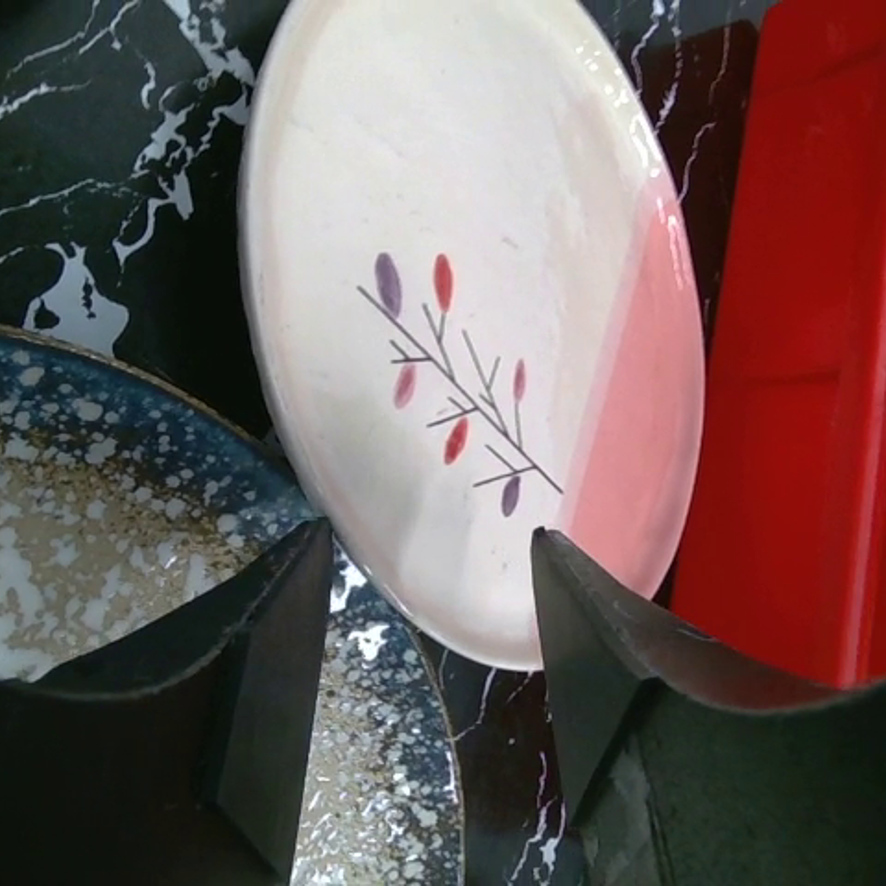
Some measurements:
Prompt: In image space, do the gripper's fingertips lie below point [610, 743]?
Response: No.

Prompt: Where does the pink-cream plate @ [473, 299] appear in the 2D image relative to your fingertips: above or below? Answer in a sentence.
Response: The pink-cream plate @ [473, 299] appears above the fingertips in the 2D image.

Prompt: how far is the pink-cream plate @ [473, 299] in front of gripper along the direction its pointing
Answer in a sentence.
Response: The approach depth from the fingertips to the pink-cream plate @ [473, 299] is about 7.4 centimetres.

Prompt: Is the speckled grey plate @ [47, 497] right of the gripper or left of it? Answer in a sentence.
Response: With the gripper as reference, the speckled grey plate @ [47, 497] sits to the left.

